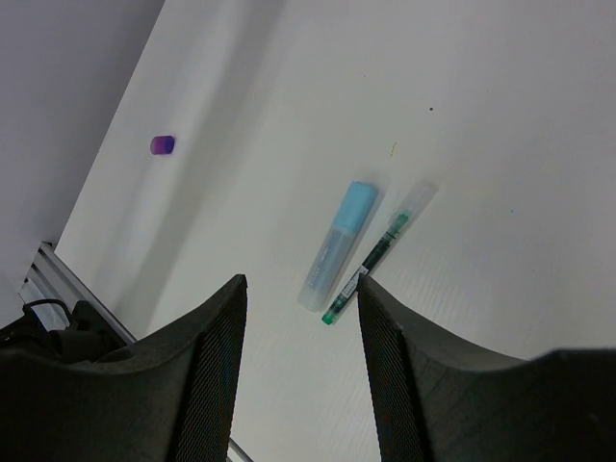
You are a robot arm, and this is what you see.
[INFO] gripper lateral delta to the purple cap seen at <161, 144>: 19.1 centimetres to the left
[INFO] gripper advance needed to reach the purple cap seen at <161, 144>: 33.7 centimetres
